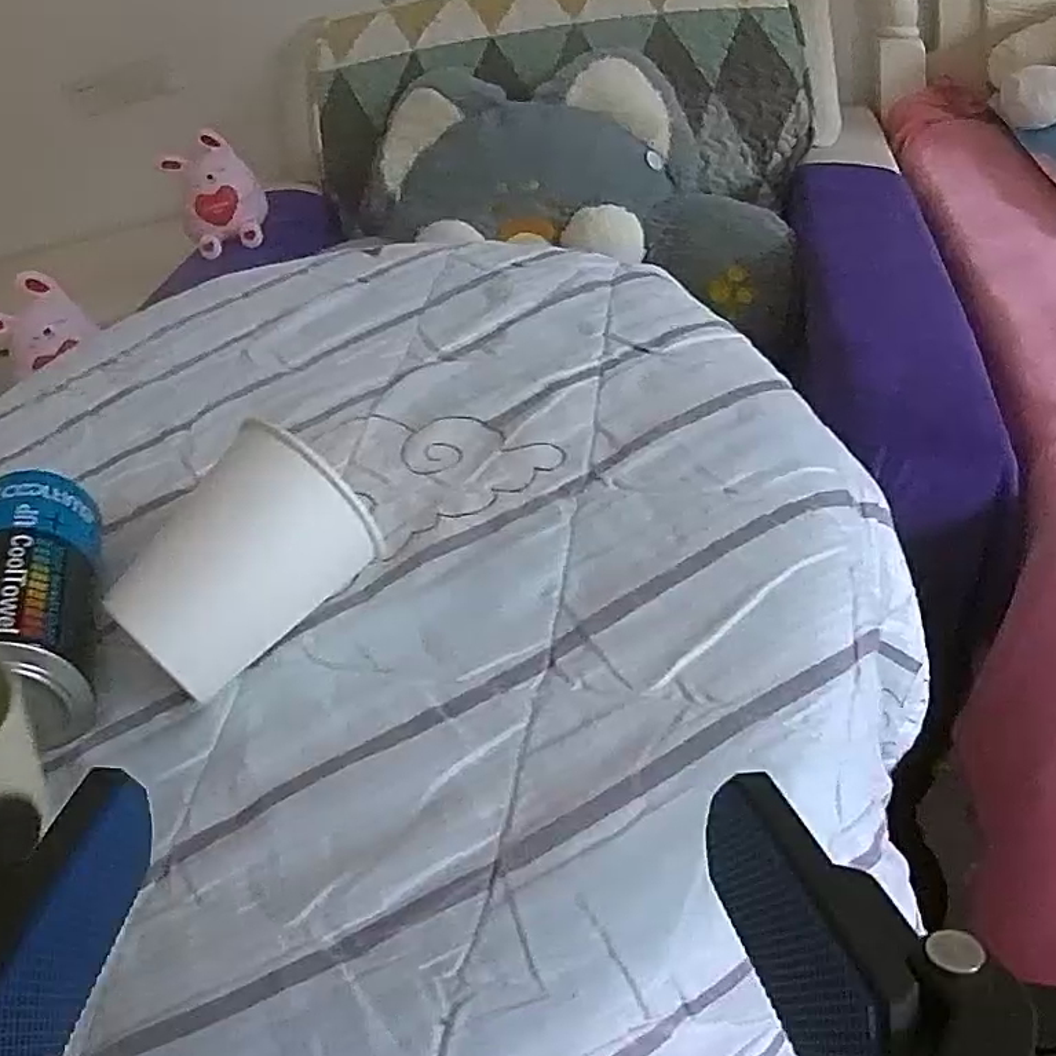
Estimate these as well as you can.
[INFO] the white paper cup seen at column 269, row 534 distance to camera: 28.1 centimeters
